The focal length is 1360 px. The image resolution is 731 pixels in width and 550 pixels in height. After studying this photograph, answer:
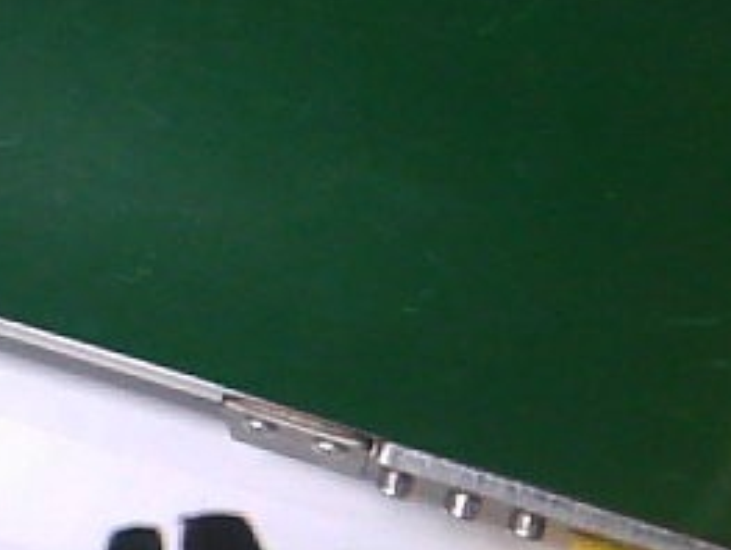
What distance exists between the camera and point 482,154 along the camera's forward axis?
297mm

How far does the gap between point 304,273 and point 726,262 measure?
0.285ft

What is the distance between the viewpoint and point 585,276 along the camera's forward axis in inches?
11.52

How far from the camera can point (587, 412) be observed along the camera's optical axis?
0.287 metres

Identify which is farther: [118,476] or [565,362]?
[118,476]

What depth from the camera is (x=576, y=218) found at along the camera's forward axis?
0.295 meters

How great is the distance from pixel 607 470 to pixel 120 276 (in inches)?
4.25

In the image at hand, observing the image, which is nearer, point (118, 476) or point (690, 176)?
point (690, 176)

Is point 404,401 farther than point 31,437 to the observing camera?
No

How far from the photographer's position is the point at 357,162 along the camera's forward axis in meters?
0.296

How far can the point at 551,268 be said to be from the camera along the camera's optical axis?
0.960ft

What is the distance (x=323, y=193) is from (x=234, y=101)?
2.9cm

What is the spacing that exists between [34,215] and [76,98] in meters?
0.028

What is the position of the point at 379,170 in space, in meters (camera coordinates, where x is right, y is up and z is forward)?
(0.003, 0.022, 0.296)

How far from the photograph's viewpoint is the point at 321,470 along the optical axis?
13.91 inches

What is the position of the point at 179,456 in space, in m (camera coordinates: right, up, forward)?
(-0.049, -0.048, 0.354)

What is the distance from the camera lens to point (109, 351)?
0.286 metres

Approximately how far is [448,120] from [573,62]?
3.0 centimetres

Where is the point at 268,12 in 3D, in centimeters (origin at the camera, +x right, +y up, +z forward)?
(-2.2, 5.8, 30.2)

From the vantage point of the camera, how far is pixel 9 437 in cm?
35.3
